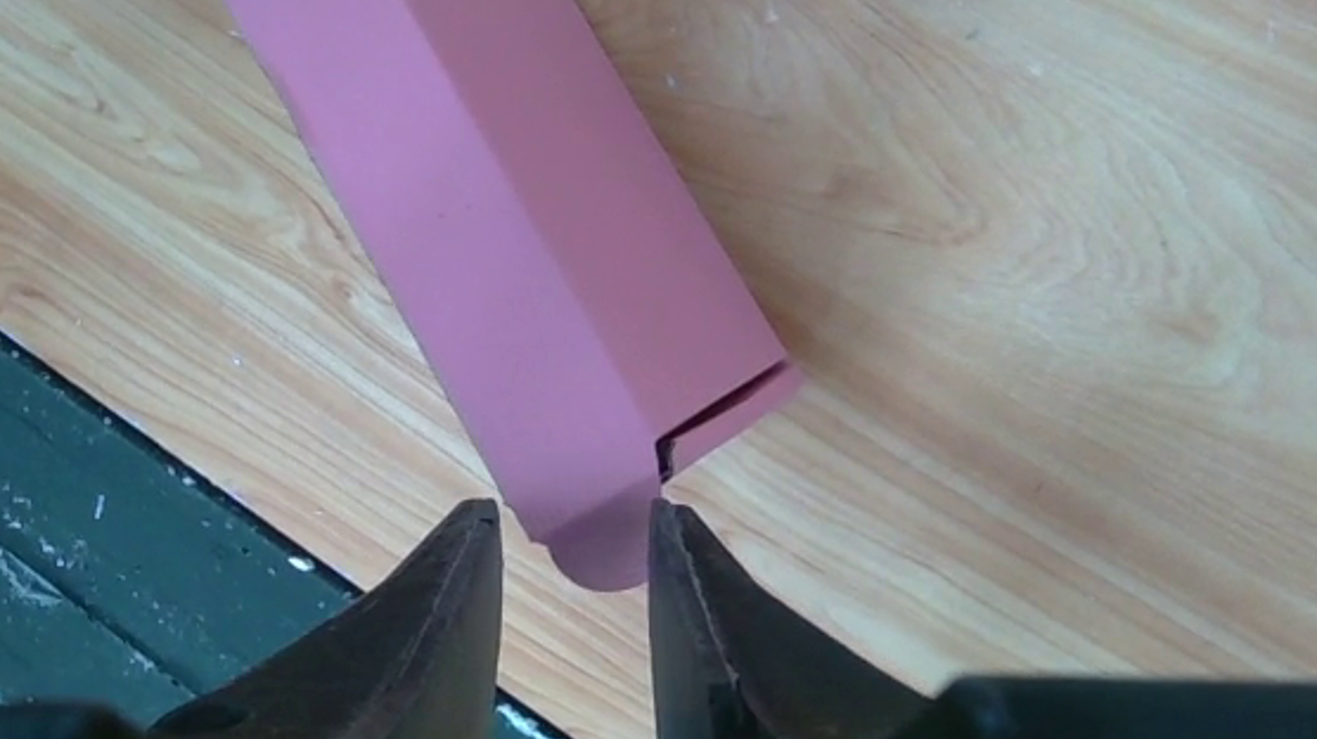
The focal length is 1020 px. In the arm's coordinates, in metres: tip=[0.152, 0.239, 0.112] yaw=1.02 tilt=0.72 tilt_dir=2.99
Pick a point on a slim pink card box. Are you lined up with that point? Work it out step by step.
Slim pink card box: at (550, 261)
Going straight down, the gripper lands at: (539, 520)
Gap right in the image ≈ 0.001 m
Gap up in the image ≈ 0.038 m
Image right, in the arm's axes = (cos(yaw), sin(yaw)) = (cos(1.02), sin(1.02)) = (0.523, 0.852)
Image up, in the arm's axes = (-sin(yaw), cos(yaw)) = (-0.852, 0.523)
Move = gap right × image right + gap up × image up = 0.001 × (0.523, 0.852) + 0.038 × (-0.852, 0.523) = (-0.032, 0.021) m
Target = tip + move = (0.152, 0.239) + (-0.032, 0.021) = (0.120, 0.260) m
Length of the move = √((-0.032)² + 0.021²) = 0.038 m
Lined up (within 0.02 m)? 0.038 ≥ 0.02, so no
